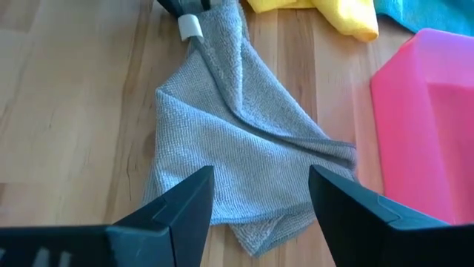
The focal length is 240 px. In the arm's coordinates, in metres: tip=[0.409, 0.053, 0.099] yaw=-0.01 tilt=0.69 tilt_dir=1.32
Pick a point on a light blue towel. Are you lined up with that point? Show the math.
Light blue towel: at (234, 125)
Going straight down, the gripper lands at: (230, 191)
Error right in the picture: about 0.002 m
Error up in the picture: about 0.056 m
Picture right, in the arm's axes = (cos(yaw), sin(yaw)) = (cos(-0.01), sin(-0.01)) = (1.000, -0.010)
Picture up, in the arm's axes = (-sin(yaw), cos(yaw)) = (0.010, 1.000)
Move = error right * picture right + error up * picture up = 0.002 * (1.000, -0.010) + 0.056 * (0.010, 1.000) = (0.003, 0.056) m
Target = tip + move = (0.409, 0.053) + (0.003, 0.056) = (0.412, 0.109) m
Distance to move = sqrt(0.003^2 + 0.056^2) = 0.056 m
Lined up (within 0.02 m)? 0.056 >= 0.02, so no
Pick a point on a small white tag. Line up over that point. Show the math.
Small white tag: at (188, 21)
Going straight down, the gripper lands at: (230, 191)
Error right in the picture: about -0.044 m
Error up in the picture: about 0.148 m
Picture right, in the arm's axes = (cos(yaw), sin(yaw)) = (cos(-0.01), sin(-0.01)) = (1.000, -0.010)
Picture up, in the arm's axes = (-sin(yaw), cos(yaw)) = (0.010, 1.000)
Move = error right * picture right + error up * picture up = -0.044 * (1.000, -0.010) + 0.148 * (0.010, 1.000) = (-0.043, 0.148) m
Target = tip + move = (0.409, 0.053) + (-0.043, 0.148) = (0.366, 0.201) m
Distance to move = sqrt((-0.043)^2 + 0.148^2) = 0.154 m
Already lined up (within 0.02 m)? 0.154 >= 0.02, so no
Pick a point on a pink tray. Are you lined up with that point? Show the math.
Pink tray: at (422, 84)
Going straight down, the gripper lands at: (230, 191)
Error right in the picture: about 0.159 m
Error up in the picture: about 0.090 m
Picture right, in the arm's axes = (cos(yaw), sin(yaw)) = (cos(-0.01), sin(-0.01)) = (1.000, -0.010)
Picture up, in the arm's axes = (-sin(yaw), cos(yaw)) = (0.010, 1.000)
Move = error right * picture right + error up * picture up = 0.159 * (1.000, -0.010) + 0.090 * (0.010, 1.000) = (0.160, 0.088) m
Target = tip + move = (0.409, 0.053) + (0.160, 0.088) = (0.569, 0.141) m
Distance to move = sqrt(0.160^2 + 0.088^2) = 0.183 m
Lined up (within 0.02 m)? 0.183 >= 0.02, so no
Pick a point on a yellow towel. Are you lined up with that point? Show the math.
Yellow towel: at (349, 14)
Going straight down, the gripper lands at: (230, 191)
Error right in the picture: about 0.129 m
Error up in the picture: about 0.194 m
Picture right, in the arm's axes = (cos(yaw), sin(yaw)) = (cos(-0.01), sin(-0.01)) = (1.000, -0.010)
Picture up, in the arm's axes = (-sin(yaw), cos(yaw)) = (0.010, 1.000)
Move = error right * picture right + error up * picture up = 0.129 * (1.000, -0.010) + 0.194 * (0.010, 1.000) = (0.131, 0.193) m
Target = tip + move = (0.409, 0.053) + (0.131, 0.193) = (0.540, 0.246) m
Distance to move = sqrt(0.131^2 + 0.193^2) = 0.233 m
Lined up (within 0.02 m)? 0.233 >= 0.02, so no
